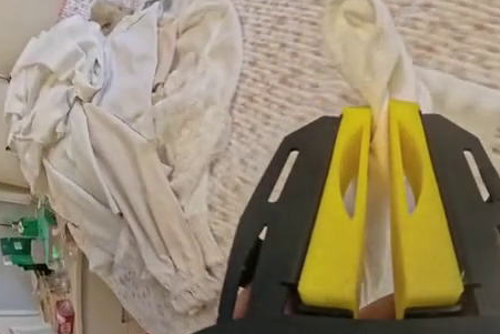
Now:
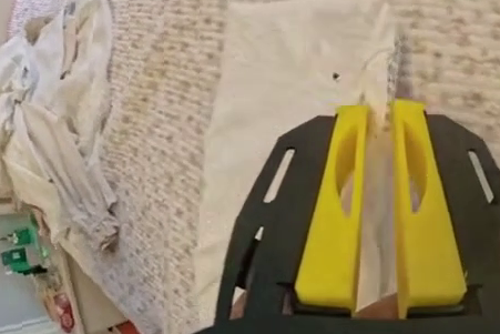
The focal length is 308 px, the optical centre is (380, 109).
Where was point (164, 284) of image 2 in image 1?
out of view
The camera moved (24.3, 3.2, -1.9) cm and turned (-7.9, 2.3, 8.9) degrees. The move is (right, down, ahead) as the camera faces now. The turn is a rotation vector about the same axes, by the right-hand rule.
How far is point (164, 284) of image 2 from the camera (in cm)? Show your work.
Match in image 1: out of view, so can't triangulate
Estimated depth ≈ 33.3 cm
